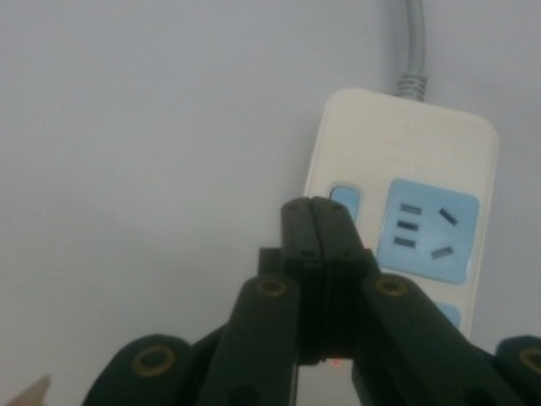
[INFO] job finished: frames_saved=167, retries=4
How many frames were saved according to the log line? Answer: 167 frames
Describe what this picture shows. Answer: A black gripper is held over an off-white power strip with blue socket panels and a grey cable, lying on a pale surface.
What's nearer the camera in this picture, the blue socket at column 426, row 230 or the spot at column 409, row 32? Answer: The blue socket at column 426, row 230.
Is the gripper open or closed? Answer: The gripper looks closed, with its fingertips together.
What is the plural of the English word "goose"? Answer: The plural of "goose" is "geese".
